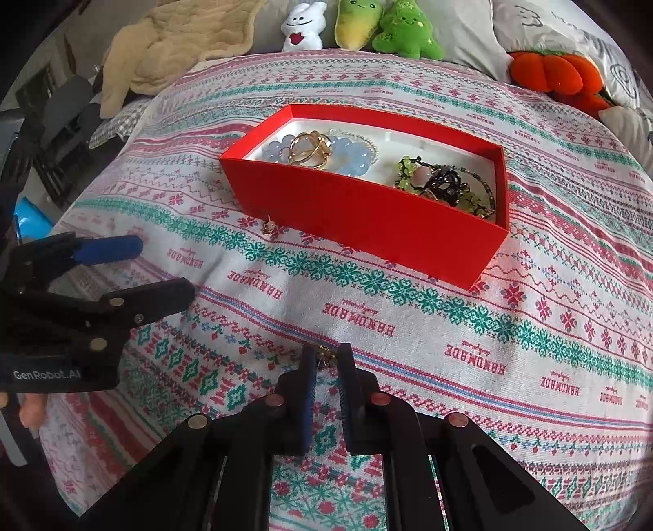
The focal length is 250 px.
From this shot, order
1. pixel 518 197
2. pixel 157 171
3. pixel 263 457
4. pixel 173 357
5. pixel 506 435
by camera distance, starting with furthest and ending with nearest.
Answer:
pixel 157 171 → pixel 518 197 → pixel 173 357 → pixel 506 435 → pixel 263 457

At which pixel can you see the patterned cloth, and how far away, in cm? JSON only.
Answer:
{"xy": [449, 327], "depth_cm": 12.8}

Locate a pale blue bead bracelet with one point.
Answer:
(351, 157)

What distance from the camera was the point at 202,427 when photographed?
0.06m

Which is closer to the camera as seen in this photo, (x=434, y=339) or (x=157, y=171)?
(x=434, y=339)

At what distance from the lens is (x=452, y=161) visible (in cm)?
14.2

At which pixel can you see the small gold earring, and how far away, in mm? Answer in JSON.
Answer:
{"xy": [325, 354], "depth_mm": 130}

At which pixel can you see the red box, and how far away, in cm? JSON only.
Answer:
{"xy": [367, 221], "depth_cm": 13.5}

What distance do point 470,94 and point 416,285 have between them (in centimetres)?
33.1

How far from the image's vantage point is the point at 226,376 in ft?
0.42

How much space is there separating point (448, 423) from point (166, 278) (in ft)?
0.65

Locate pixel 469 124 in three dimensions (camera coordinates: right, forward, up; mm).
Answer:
(177, 230, 204)

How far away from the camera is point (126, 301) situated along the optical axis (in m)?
0.08

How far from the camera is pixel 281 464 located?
97mm

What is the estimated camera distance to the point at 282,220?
0.17m

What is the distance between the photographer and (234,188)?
0.17 meters

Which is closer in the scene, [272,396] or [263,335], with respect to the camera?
[272,396]

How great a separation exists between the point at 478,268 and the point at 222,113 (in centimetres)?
35.1

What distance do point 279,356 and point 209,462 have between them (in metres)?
0.08

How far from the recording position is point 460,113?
238 mm

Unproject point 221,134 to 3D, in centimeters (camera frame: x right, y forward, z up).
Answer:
(-13.2, 25.0, 19.0)
